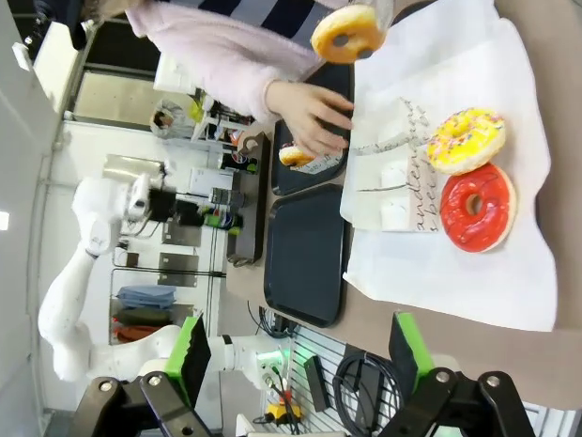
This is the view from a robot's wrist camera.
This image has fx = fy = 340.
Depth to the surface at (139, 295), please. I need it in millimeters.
about 2846 mm

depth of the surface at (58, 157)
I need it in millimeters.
about 2768 mm

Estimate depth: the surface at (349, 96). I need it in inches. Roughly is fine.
about 21 in

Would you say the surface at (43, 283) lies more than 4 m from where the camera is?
no

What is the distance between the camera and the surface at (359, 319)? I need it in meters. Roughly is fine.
about 0.50 m

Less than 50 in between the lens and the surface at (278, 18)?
yes

